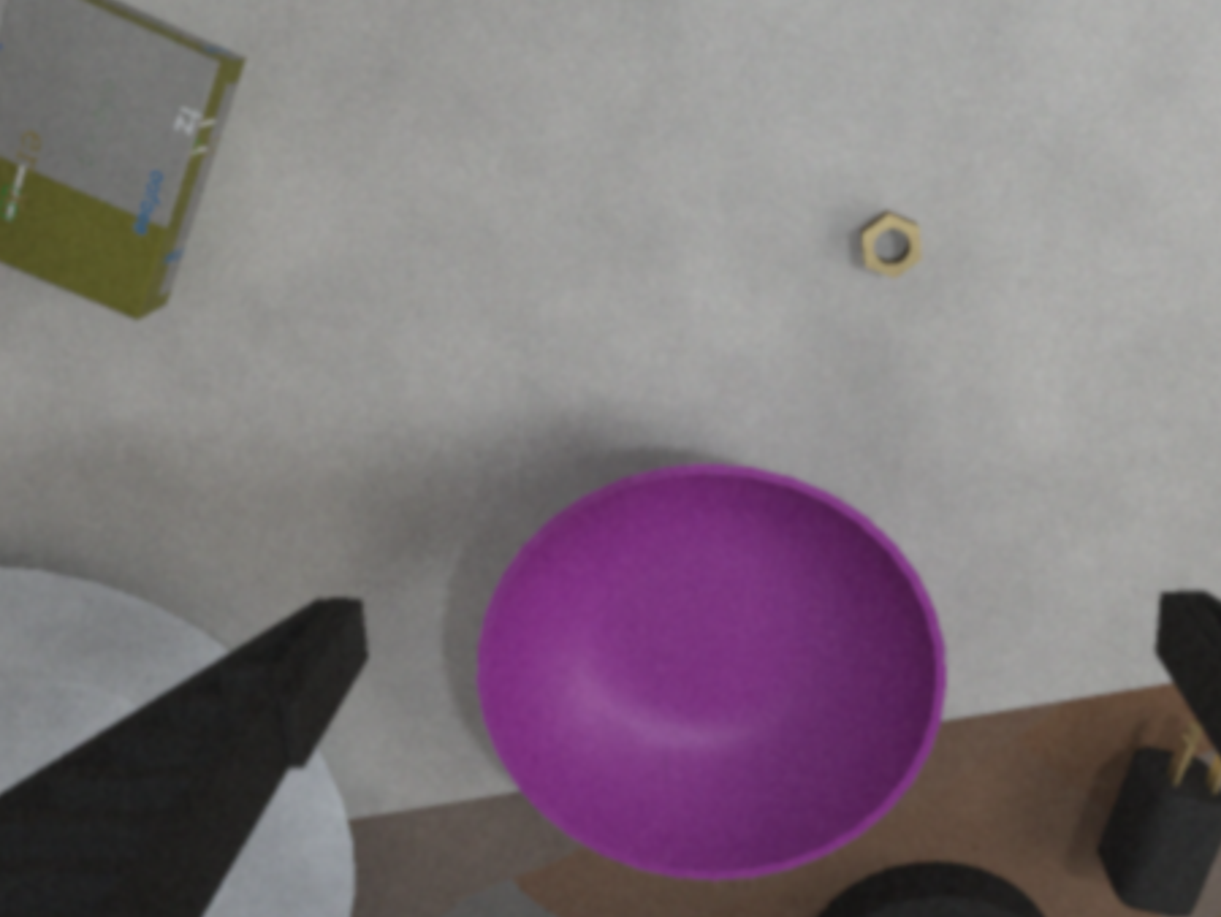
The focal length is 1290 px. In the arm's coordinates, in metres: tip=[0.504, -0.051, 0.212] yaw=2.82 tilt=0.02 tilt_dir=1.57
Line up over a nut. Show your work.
Nut: at (904, 256)
Where the gripper would land: (751, 279)
Error right in the image ≈ 0.044 m
Error up in the image ≈ 0.007 m
Image right, in the arm's axes = (cos(yaw), sin(yaw)) = (cos(2.82), sin(2.82)) = (-0.949, 0.316)
Image up, in the arm's axes = (-sin(yaw), cos(yaw)) = (-0.316, -0.949)
Move = error right × image right + error up × image up = 0.044 × (-0.949, 0.316) + 0.007 × (-0.316, -0.949) = (-0.044, 0.007) m
New position = tip + move = (0.504, -0.051) + (-0.044, 0.007) = (0.460, -0.044) m
Distance to move = √((-0.044)² + 0.007²) = 0.045 m
Lined up to begin with (within 0.02 m)? 0.045 ≥ 0.02, so no
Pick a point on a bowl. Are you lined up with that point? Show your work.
Bowl: at (712, 671)
Where the gripper would land: (751, 279)
Error right in the image ≈ -0.014 m
Error up in the image ≈ -0.127 m
Image right, in the arm's axes = (cos(yaw), sin(yaw)) = (cos(2.82), sin(2.82)) = (-0.949, 0.316)
Image up, in the arm's axes = (-sin(yaw), cos(yaw)) = (-0.316, -0.949)
Move = error right × image right + error up × image up = -0.014 × (-0.949, 0.316) + (-0.127) × (-0.316, -0.949) = (0.053, 0.116) m
New position = tip + move = (0.504, -0.051) + (0.053, 0.116) = (0.557, 0.065) m
Distance to move = √(0.053² + 0.116²) = 0.128 m
Lined up (within 0.02 m)? 0.128 ≥ 0.02, so no
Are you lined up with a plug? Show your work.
Plug: at (1165, 828)
Where the gripper would land: (751, 279)
Error right in the image ≈ 0.126 m
Error up in the image ≈ -0.167 m
Image right, in the arm's axes = (cos(yaw), sin(yaw)) = (cos(2.82), sin(2.82)) = (-0.949, 0.316)
Image up, in the arm's axes = (-sin(yaw), cos(yaw)) = (-0.316, -0.949)
Move = error right × image right + error up × image up = 0.126 × (-0.949, 0.316) + (-0.167) × (-0.316, -0.949) = (-0.067, 0.198) m
New position = tip + move = (0.504, -0.051) + (-0.067, 0.198) = (0.437, 0.147) m
Distance to move = √((-0.067)² + 0.198²) = 0.209 m
Lined up (within 0.02 m)? 0.209 ≥ 0.02, so no
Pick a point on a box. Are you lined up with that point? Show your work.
Box: at (93, 145)
Where the gripper would land: (751, 279)
Error right in the image ≈ -0.175 m
Error up in the image ≈ 0.043 m
Image right, in the arm's axes = (cos(yaw), sin(yaw)) = (cos(2.82), sin(2.82)) = (-0.949, 0.316)
Image up, in the arm's axes = (-sin(yaw), cos(yaw)) = (-0.316, -0.949)
Move = error right × image right + error up × image up = -0.175 × (-0.949, 0.316) + 0.043 × (-0.316, -0.949) = (0.152, -0.096) m
New position = tip + move = (0.504, -0.051) + (0.152, -0.096) = (0.656, -0.147) m
Distance to move = √(0.152² + (-0.096)²) = 0.180 m
Lined up (within 0.02 m)? 0.180 ≥ 0.02, so no
